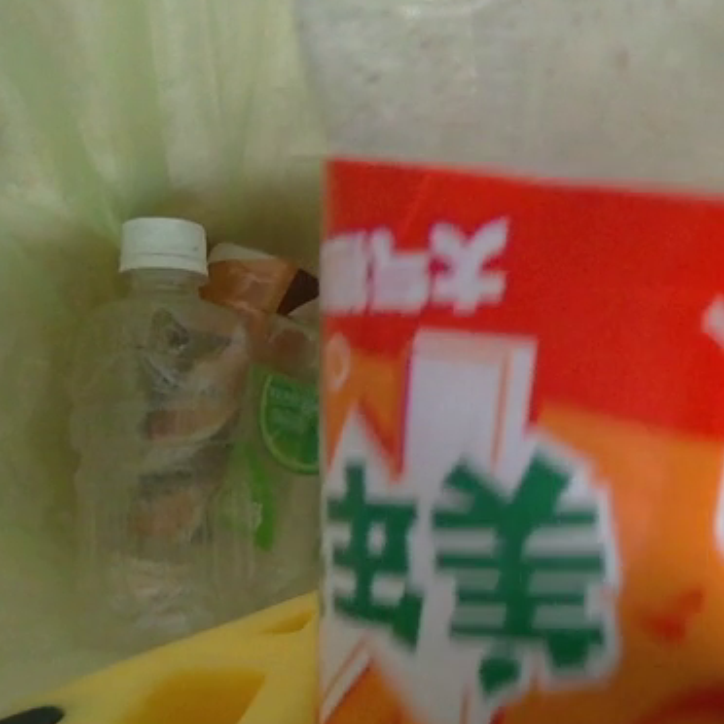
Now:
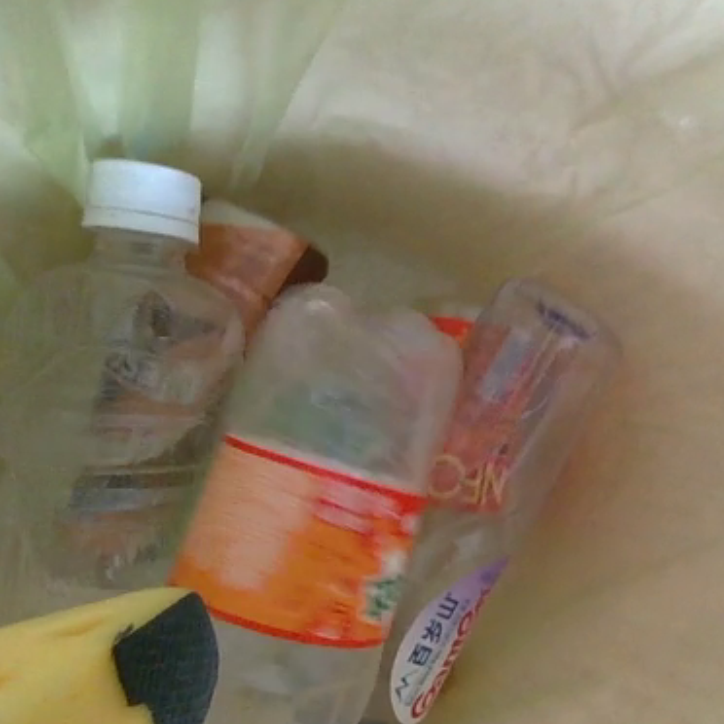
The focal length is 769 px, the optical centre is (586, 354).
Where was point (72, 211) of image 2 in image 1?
[111, 258]
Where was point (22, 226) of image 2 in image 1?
[70, 270]
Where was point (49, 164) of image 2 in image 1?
[83, 218]
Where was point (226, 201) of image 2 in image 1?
[231, 242]
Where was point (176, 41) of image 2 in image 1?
[154, 112]
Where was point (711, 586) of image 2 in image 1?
hidden
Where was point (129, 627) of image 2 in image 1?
on the gripper
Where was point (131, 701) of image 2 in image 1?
on the gripper
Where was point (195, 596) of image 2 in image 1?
on the gripper
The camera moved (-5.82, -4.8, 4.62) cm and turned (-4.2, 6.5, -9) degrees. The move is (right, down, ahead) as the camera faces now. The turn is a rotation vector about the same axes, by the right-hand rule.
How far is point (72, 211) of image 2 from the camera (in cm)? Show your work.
Same point in image 1: (111, 258)
Lens distortion: too large to triangulate
Depth by eye: about 22.3 cm
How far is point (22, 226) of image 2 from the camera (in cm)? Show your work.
Same point in image 1: (70, 270)
Lens distortion: too large to triangulate
Depth by eye: about 21.1 cm
